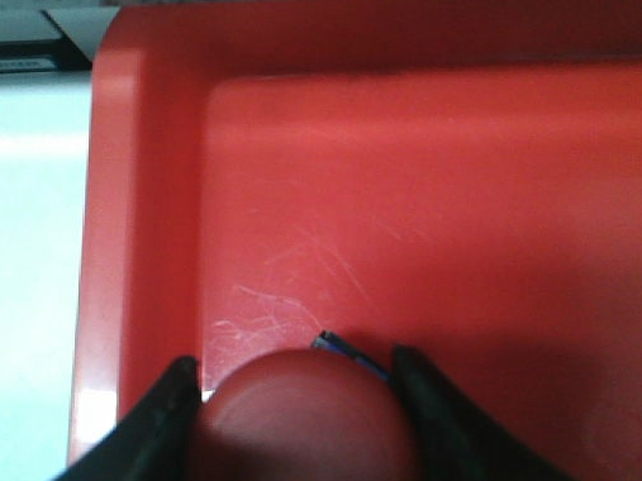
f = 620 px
| nearer of the red tray at pixel (497, 182) and pixel (407, 432) | Pixel (407, 432). |
| depth at the red button at pixel (308, 449) | 90 mm. |
| viewer distance to pixel (299, 247) | 186 mm. |
